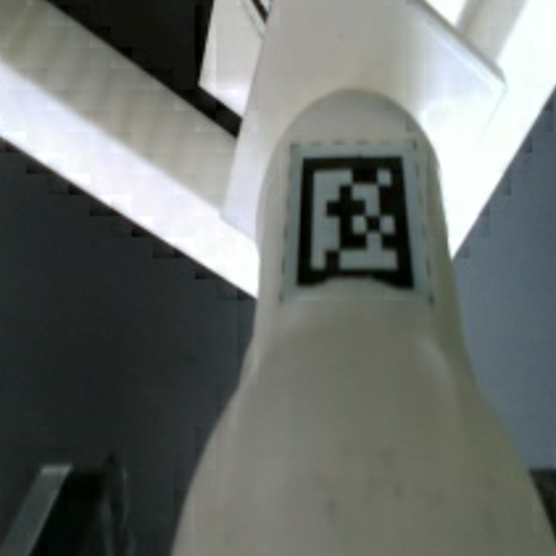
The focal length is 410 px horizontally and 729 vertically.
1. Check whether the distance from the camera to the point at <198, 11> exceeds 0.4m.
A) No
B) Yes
A
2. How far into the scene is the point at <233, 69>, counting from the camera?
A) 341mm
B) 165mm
B
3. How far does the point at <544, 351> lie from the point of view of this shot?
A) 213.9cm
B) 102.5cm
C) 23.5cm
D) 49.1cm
C
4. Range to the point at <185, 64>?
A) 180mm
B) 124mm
A
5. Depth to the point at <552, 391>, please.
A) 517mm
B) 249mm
B
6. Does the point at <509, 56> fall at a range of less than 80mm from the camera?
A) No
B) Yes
A
